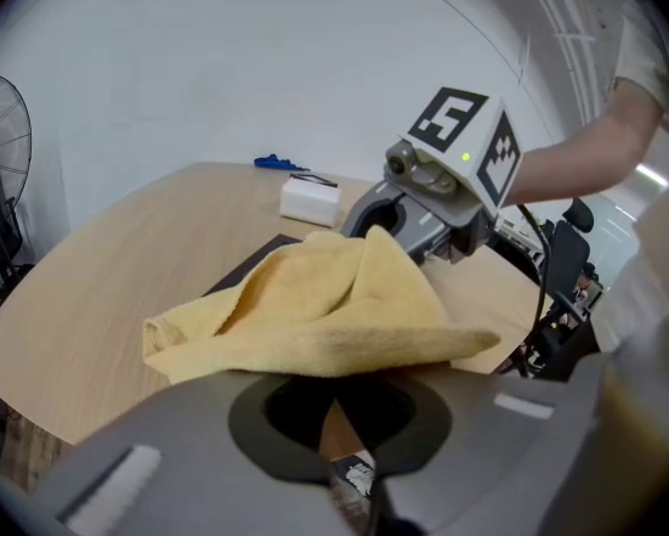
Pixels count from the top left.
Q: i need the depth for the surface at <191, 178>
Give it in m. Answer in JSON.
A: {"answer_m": 0.423}
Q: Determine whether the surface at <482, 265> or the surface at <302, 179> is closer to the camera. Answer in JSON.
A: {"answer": "surface at <482, 265>"}
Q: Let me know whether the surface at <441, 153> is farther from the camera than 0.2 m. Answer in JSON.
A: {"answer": false}
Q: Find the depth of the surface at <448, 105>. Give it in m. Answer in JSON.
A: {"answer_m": 0.092}
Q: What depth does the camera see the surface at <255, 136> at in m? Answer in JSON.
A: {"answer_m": 0.691}
